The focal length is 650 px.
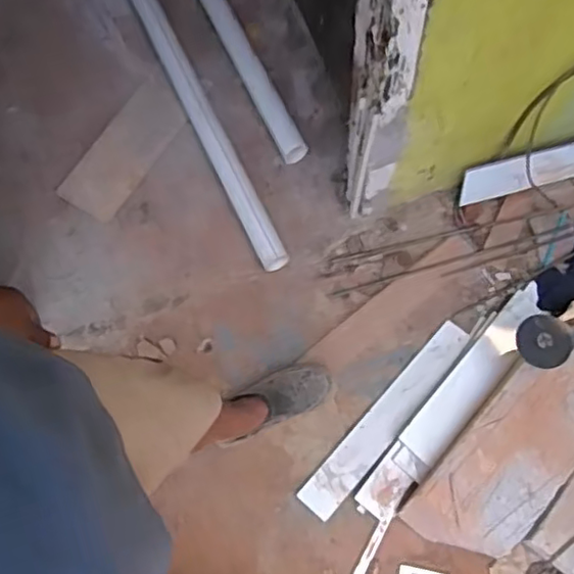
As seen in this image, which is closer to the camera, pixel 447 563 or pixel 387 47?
pixel 387 47

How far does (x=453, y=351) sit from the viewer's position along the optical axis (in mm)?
1340

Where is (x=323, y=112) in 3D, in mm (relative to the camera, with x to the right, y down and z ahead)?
(85, -405, 1569)

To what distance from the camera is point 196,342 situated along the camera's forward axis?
1.397 m

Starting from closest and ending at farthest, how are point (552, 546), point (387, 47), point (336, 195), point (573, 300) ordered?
point (387, 47)
point (552, 546)
point (573, 300)
point (336, 195)

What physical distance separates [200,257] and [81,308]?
283 mm

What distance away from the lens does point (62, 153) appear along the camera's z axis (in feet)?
5.209

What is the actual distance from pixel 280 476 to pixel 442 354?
422 mm

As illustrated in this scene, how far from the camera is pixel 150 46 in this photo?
1.646 meters

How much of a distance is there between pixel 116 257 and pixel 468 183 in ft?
2.595

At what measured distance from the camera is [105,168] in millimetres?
1563

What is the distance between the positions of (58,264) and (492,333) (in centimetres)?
96.3

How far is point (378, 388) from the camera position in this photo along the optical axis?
4.374 feet

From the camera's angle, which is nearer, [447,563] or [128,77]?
[447,563]

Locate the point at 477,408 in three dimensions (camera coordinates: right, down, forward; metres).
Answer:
(0.375, 0.242, 1.258)

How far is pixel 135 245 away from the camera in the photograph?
1.480 metres

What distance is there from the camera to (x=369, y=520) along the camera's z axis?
124.7cm

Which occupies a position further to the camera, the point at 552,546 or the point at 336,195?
the point at 336,195

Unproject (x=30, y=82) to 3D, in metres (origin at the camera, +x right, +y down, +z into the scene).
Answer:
(-0.647, -0.508, 1.668)

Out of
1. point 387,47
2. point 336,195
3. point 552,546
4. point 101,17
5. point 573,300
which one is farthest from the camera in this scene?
point 101,17

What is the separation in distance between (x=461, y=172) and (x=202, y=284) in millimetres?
605

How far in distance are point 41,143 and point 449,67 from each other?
3.289 feet

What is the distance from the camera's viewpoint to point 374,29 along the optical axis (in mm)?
1016
